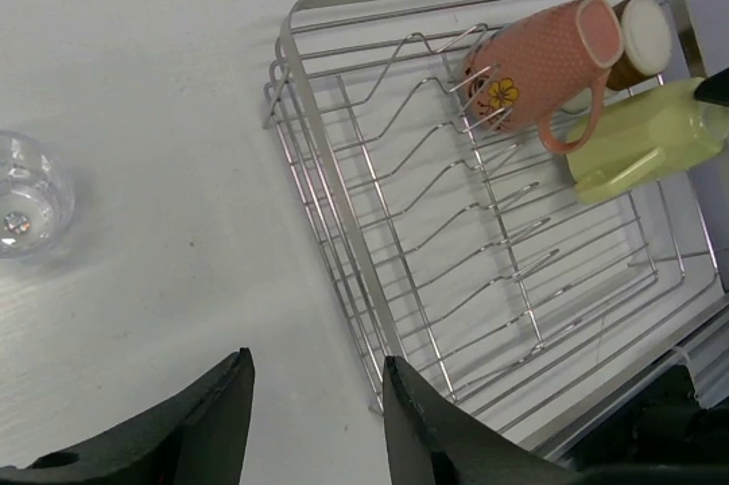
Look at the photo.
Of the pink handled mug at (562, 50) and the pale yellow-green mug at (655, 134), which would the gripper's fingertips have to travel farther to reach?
pale yellow-green mug
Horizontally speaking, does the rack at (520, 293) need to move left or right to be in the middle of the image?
left
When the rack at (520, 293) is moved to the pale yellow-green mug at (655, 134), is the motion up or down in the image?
up
